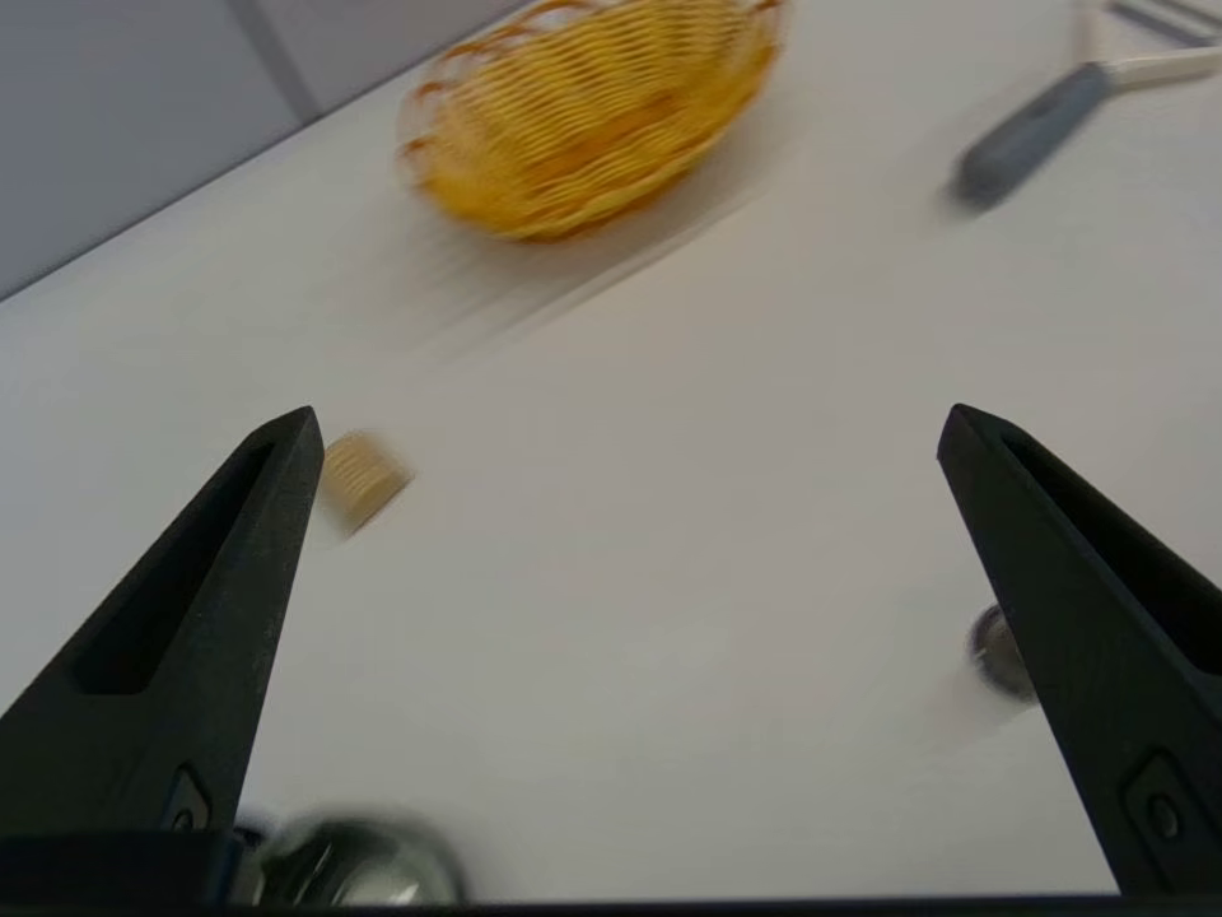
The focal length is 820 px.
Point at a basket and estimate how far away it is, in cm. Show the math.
Location: (570, 110)
Opposite edges: (401, 120), (732, 120)
Size in the image = 732 - 401 = 331 px
Real size ≈ 15.2 cm
Depth = focal length × real size / size in the image = 820 × 15.2 / 331 = 37.7 cm
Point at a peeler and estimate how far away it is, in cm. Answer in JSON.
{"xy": [1022, 142], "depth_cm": 35.0}
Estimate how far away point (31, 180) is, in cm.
40.2
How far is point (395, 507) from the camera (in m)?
0.353
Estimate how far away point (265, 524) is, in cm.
9.6
